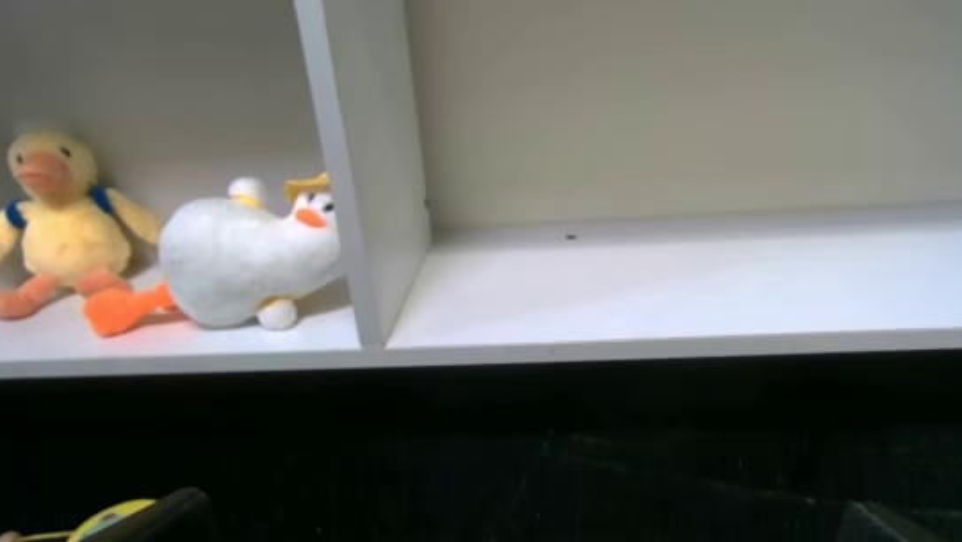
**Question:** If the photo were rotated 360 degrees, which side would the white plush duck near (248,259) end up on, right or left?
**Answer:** left

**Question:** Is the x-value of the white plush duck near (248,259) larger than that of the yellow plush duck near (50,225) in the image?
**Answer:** yes

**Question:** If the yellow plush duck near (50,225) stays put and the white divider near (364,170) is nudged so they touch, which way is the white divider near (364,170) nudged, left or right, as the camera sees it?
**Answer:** left

